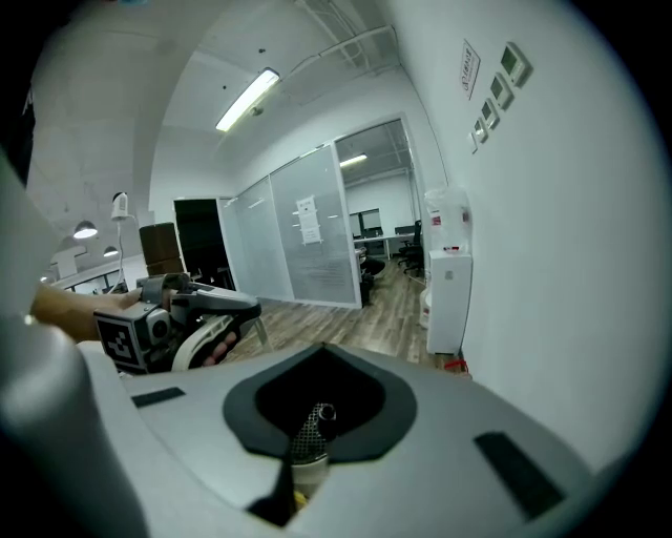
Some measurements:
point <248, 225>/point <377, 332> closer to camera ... point <377, 332>
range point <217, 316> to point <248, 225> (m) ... 3.28
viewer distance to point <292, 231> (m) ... 2.45
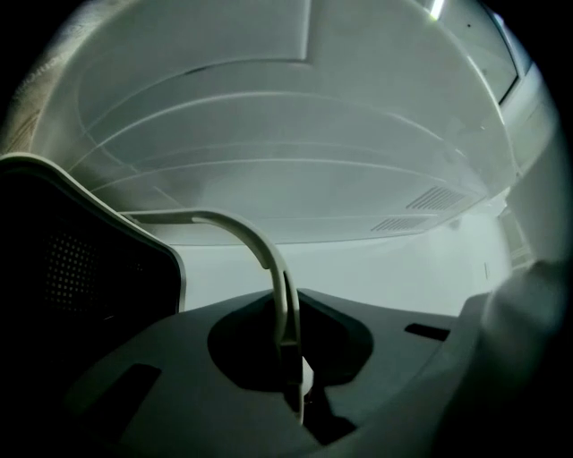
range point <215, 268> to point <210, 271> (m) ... 0.01
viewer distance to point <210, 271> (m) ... 0.22
